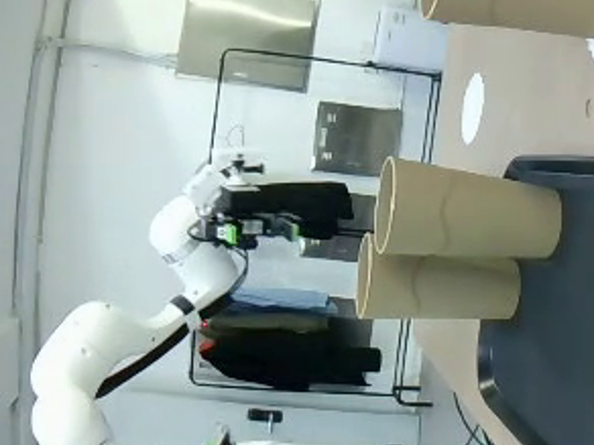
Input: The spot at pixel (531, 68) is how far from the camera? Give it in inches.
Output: 29.3
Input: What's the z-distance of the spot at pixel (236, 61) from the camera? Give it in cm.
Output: 424.2
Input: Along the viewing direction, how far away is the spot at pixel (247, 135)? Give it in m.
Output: 4.268
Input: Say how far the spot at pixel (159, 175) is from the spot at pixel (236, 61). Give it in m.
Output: 0.790
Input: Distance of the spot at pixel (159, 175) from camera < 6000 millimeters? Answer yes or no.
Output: Yes
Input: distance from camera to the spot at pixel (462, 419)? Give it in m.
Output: 3.434
